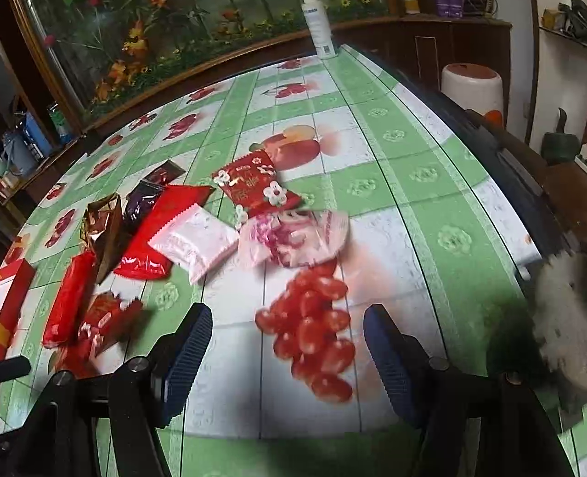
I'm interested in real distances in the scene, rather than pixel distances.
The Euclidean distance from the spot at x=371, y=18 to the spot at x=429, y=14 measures 33.4 cm.
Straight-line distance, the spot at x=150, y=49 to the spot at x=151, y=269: 139.7 cm.
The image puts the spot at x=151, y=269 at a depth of 20.3 cm.
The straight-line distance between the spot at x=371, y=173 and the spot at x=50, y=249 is 45.8 cm.
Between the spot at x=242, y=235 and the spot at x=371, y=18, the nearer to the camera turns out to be the spot at x=242, y=235.
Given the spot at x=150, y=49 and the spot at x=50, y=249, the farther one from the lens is the spot at x=150, y=49.
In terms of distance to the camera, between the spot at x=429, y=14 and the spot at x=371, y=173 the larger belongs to the spot at x=429, y=14.
